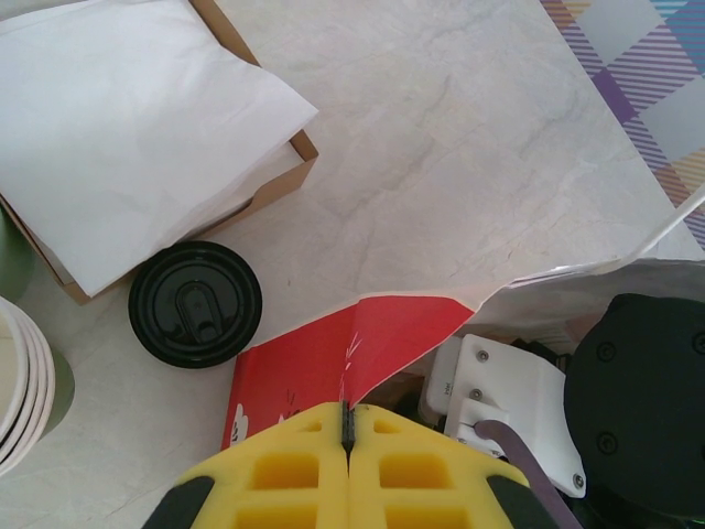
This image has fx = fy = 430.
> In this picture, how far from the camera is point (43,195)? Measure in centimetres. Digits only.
27.9
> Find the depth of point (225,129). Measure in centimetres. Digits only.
31.3
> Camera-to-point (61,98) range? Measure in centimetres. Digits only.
30.7
